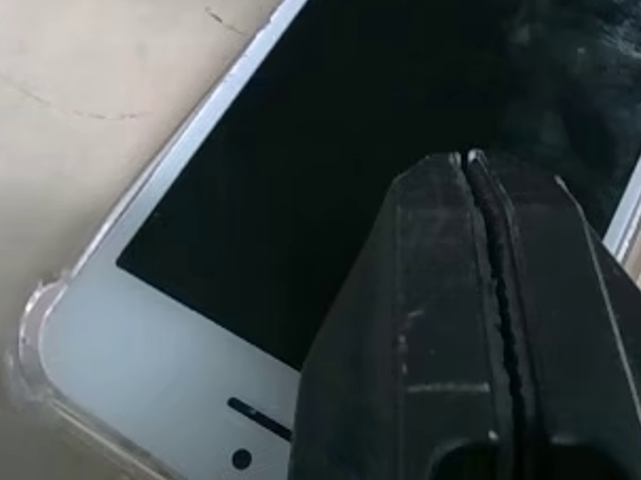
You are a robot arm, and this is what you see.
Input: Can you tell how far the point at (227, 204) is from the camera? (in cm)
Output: 10.6
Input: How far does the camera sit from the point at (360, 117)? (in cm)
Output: 11.1
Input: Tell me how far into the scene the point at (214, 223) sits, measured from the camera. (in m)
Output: 0.105
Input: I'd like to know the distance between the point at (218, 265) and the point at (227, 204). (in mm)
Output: 8
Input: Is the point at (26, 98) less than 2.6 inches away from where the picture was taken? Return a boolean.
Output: false
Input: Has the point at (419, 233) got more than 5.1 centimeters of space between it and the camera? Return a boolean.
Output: true
